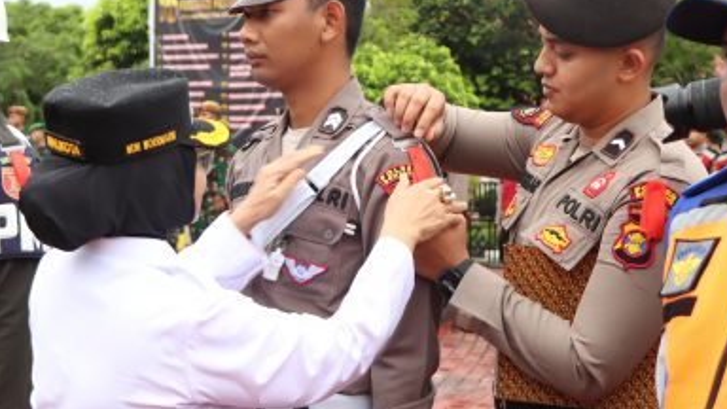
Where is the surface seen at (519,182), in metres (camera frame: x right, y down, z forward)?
(0.38, -0.05, 3.17)

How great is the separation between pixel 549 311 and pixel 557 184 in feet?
0.99

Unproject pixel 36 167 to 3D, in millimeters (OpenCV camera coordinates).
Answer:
(-640, -72, 2485)

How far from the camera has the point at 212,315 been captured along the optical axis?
229 centimetres

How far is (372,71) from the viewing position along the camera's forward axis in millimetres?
15581

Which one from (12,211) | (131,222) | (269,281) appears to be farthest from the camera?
(12,211)

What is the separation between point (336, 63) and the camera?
3140 millimetres

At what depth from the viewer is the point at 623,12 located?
2.72m

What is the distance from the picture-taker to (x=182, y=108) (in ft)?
8.06

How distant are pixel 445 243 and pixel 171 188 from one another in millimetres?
607

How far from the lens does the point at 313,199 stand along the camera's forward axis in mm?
2907

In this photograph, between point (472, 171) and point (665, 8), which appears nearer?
point (665, 8)

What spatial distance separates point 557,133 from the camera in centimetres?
309

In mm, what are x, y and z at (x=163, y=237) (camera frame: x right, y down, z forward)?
(-384, 64, 2460)

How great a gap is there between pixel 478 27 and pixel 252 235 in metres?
26.2

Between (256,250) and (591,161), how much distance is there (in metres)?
0.75

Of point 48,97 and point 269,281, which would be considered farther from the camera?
point 269,281

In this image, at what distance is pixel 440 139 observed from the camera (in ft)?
10.6

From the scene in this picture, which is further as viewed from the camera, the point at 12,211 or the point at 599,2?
the point at 12,211

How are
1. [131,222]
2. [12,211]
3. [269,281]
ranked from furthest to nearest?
[12,211] > [269,281] > [131,222]

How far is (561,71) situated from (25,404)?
1.85m

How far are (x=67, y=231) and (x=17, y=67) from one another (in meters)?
45.5

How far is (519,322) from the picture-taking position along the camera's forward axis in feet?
8.69
